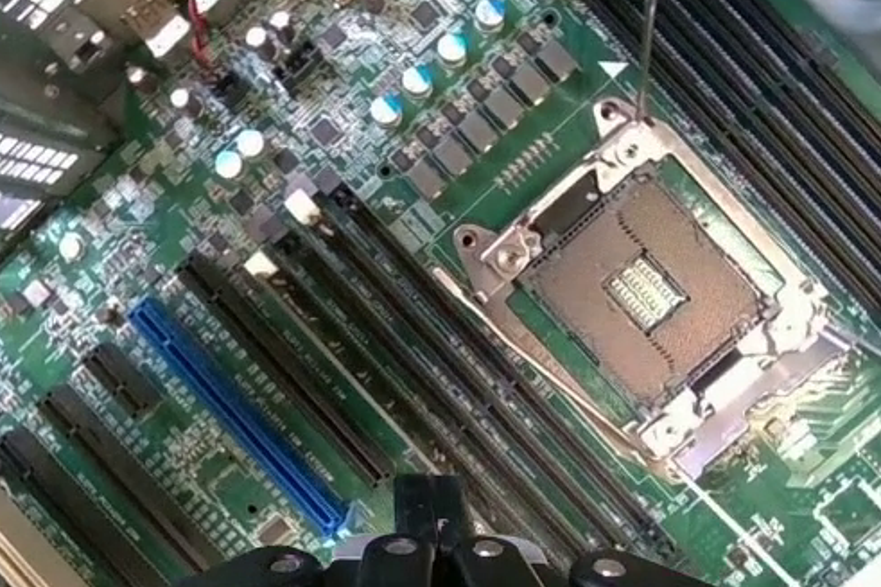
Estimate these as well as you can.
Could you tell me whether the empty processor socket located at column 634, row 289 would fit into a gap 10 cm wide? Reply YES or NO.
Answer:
YES
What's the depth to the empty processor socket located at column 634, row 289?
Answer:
21.2 cm
